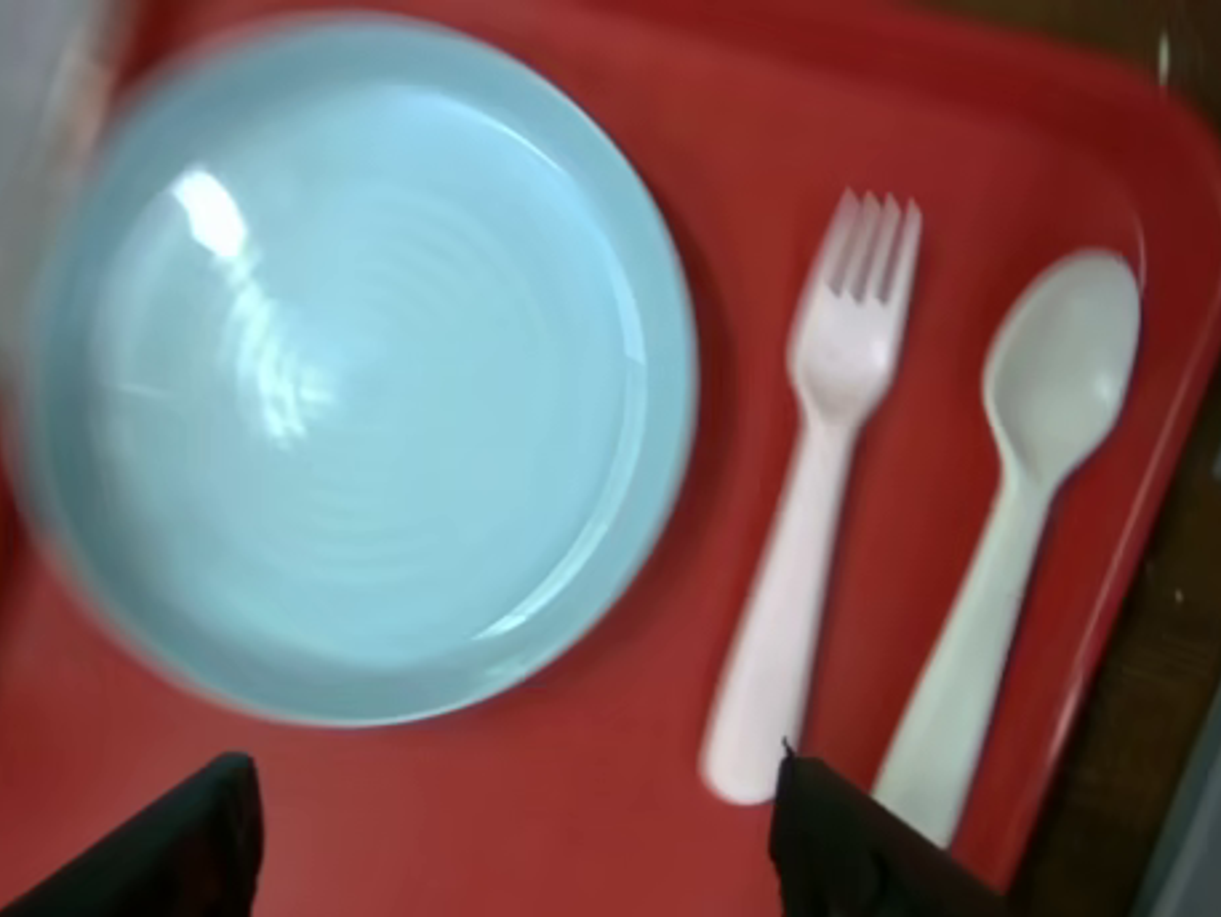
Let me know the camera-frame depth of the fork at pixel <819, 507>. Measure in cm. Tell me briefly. The fork at pixel <819, 507> sits 22.7 centimeters from the camera.
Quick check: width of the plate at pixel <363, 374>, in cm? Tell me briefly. Measured across, the plate at pixel <363, 374> comes to 18.7 centimeters.
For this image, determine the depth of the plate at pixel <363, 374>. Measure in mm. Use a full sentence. From the lens, the plate at pixel <363, 374> is about 249 millimeters away.
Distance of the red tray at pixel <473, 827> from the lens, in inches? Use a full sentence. The z-distance from the camera to the red tray at pixel <473, 827> is 9.7 inches.
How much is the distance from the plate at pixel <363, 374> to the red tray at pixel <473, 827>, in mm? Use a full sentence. The distance from the plate at pixel <363, 374> to the red tray at pixel <473, 827> is 134 millimeters.
